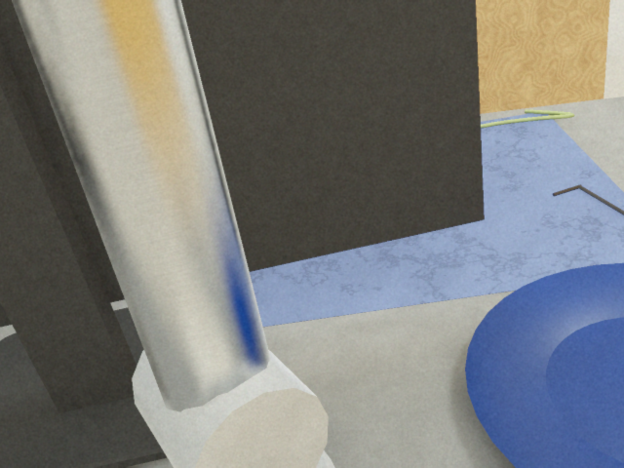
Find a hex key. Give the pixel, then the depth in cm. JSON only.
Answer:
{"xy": [600, 199], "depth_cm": 56.9}

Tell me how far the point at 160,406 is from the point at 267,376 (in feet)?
0.170

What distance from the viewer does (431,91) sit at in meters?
0.388

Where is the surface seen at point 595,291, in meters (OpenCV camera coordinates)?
(0.202, 0.041, 0.451)

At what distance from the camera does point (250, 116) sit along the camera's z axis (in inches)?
14.96

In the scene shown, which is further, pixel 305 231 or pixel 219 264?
pixel 305 231

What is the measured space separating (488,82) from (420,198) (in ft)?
2.353

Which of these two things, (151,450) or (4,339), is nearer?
(151,450)

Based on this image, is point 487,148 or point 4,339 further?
point 487,148

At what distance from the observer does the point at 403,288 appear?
511 millimetres

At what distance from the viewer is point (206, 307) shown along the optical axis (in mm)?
238

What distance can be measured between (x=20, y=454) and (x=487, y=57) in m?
0.906

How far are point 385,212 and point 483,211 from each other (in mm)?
69

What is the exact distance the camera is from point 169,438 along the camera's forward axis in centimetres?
26.8

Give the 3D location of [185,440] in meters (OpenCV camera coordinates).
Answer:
(-0.052, 0.085, 0.257)

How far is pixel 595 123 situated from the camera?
710mm

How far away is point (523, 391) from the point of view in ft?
1.267

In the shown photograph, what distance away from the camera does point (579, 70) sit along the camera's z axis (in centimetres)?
103.8
